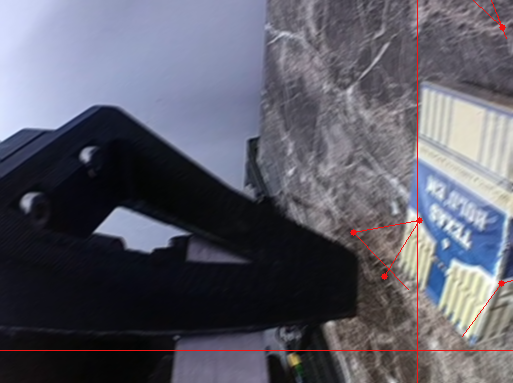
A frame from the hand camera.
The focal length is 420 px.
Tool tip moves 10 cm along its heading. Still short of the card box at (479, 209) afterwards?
no
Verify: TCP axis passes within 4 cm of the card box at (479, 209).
no
